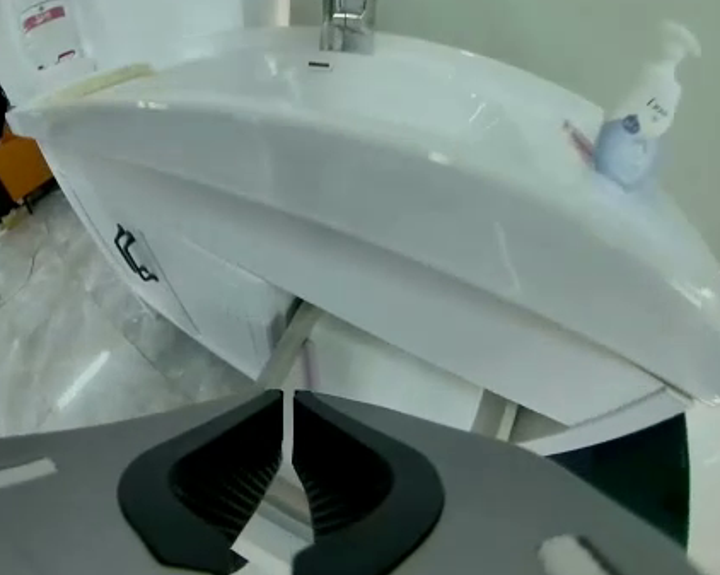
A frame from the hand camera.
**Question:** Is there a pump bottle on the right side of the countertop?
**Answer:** Yes, there is.

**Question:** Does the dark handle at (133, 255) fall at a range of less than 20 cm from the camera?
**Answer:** No

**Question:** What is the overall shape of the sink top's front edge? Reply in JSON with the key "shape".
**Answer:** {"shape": "curved"}

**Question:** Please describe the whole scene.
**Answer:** A gripper with black fingers points toward a white vanity with a glossy basin on top. A metal faucet stands at the back of the basin, and a few items sit along the counter. The floor on the left is grey and shiny.

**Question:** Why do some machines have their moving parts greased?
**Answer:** Grease reduces friction and wear between parts that rub together.

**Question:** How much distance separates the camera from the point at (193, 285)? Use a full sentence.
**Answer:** Measured from the camera, the point at (193, 285) is 31.2 cm away.

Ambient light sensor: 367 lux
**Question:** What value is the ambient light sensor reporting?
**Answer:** The ambient light sensor reports 367 lux.

